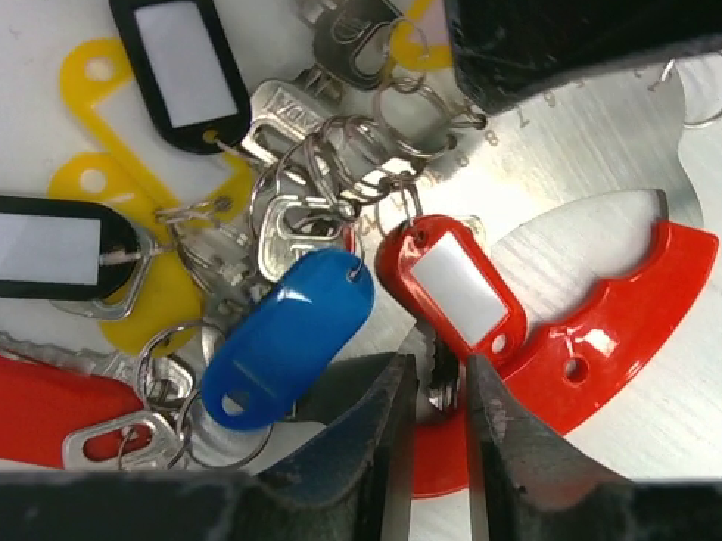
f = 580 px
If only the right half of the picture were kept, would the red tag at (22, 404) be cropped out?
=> Yes.
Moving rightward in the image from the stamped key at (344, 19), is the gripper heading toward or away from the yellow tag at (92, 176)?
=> Away from.
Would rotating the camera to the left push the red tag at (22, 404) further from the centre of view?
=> No.
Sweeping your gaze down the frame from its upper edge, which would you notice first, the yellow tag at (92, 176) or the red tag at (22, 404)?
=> The yellow tag.
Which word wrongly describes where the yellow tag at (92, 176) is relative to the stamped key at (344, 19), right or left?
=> Right.
